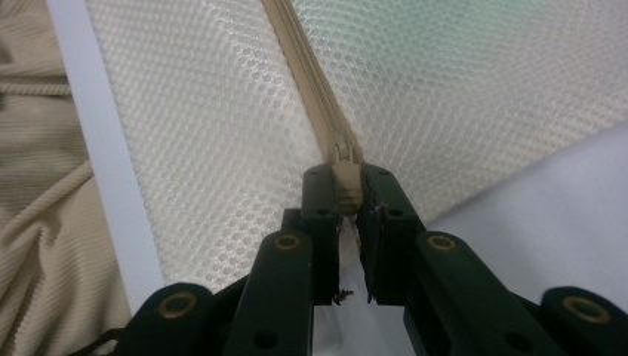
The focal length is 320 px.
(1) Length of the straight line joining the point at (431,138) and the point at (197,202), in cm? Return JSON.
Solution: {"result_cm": 10.5}
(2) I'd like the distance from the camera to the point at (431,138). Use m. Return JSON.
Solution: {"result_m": 0.140}
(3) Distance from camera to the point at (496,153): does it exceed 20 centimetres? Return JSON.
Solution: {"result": false}
